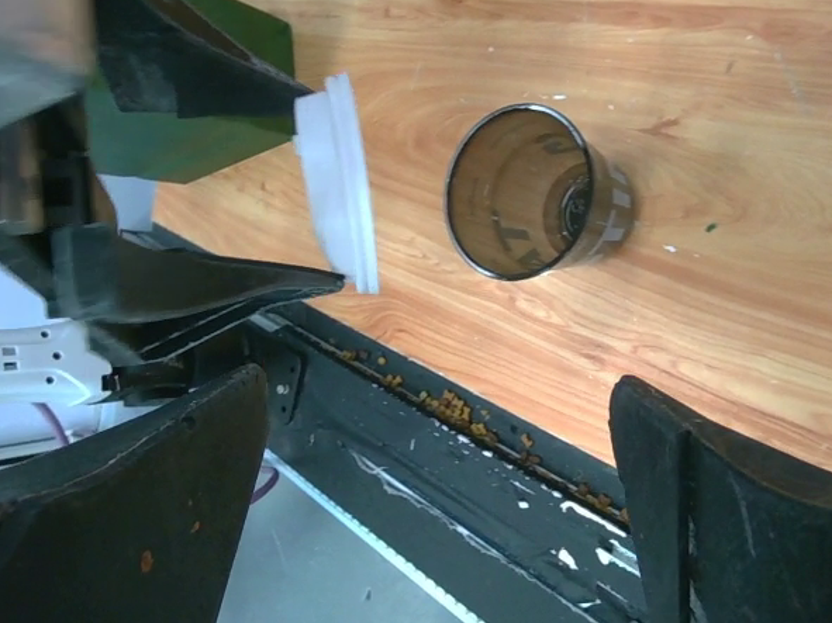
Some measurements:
(1) How far laterally do the gripper fingers have to travel to be aligned with the white lid @ 328,142? (in centimeters) No need to be exact. Spell it out.
Solution: left: four centimetres
(2) How far ahead along the tool axis is the white lid @ 328,142 from the TCP? (in centimeters) No need to be exact. Spell it out.
Solution: ten centimetres
